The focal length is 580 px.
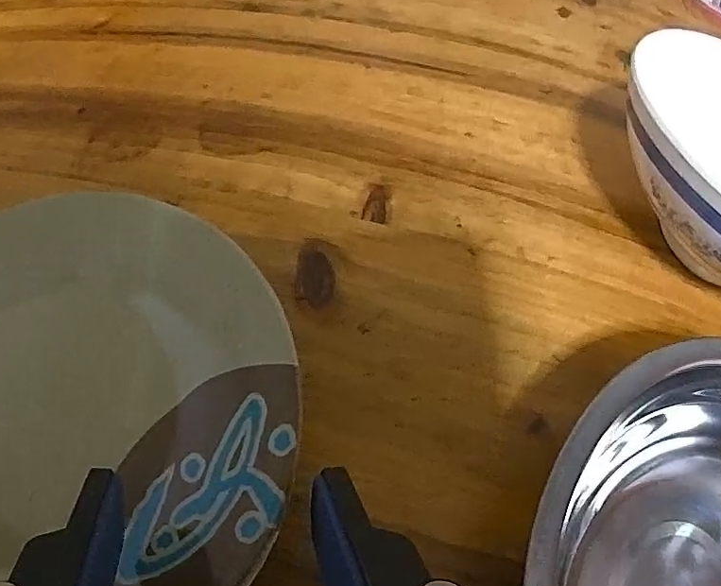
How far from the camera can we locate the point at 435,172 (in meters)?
0.221

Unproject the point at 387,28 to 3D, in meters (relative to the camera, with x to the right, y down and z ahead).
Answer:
(0.020, -0.134, 0.278)

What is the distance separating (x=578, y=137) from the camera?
23.8 centimetres

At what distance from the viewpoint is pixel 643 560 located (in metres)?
0.143

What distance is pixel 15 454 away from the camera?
0.441ft

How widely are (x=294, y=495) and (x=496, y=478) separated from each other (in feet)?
0.191

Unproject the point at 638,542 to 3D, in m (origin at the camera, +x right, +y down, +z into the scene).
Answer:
(0.086, 0.068, 0.146)

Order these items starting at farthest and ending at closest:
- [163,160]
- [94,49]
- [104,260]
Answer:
1. [94,49]
2. [163,160]
3. [104,260]

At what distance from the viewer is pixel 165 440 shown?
13.4cm

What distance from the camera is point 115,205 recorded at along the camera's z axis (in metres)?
0.163

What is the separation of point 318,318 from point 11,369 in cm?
9.7

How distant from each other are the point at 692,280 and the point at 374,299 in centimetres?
12.7

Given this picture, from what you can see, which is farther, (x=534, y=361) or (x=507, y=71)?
(x=507, y=71)

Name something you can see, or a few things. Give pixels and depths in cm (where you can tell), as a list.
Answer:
- steel bowl [715,543]
- grey-green plate [25,373]: 14.6 cm

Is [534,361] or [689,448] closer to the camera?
[689,448]

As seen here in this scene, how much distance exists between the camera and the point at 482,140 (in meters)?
0.233

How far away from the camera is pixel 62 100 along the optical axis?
9.74 inches

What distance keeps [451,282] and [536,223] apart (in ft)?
0.146
